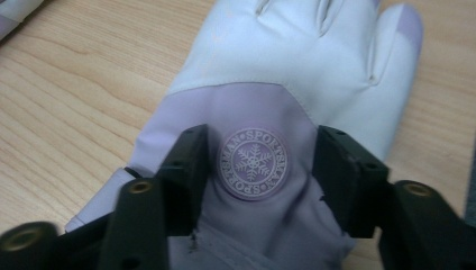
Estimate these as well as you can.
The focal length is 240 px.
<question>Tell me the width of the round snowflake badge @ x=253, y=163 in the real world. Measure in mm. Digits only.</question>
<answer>27</answer>
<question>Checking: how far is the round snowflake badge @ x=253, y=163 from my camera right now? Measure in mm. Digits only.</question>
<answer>97</answer>
